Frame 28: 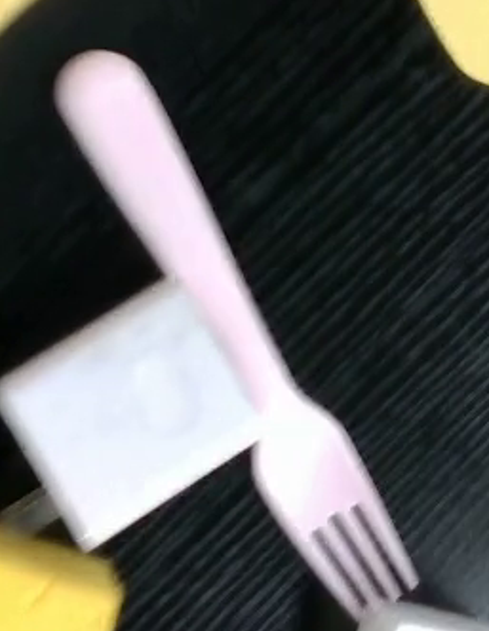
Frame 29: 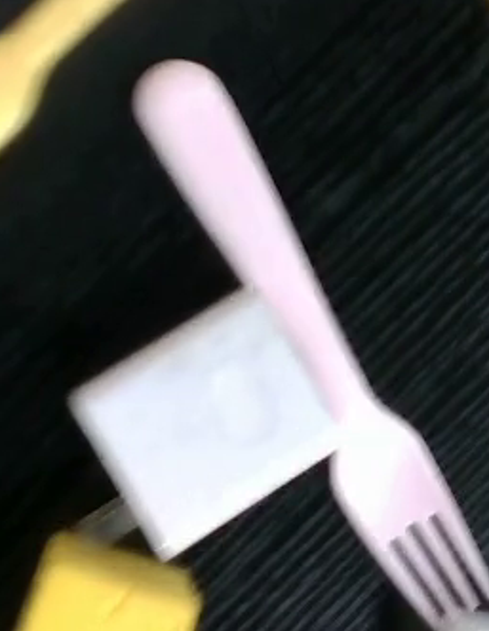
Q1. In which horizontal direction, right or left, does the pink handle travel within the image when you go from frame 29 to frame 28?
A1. Left.

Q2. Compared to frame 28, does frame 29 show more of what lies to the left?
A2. Yes.

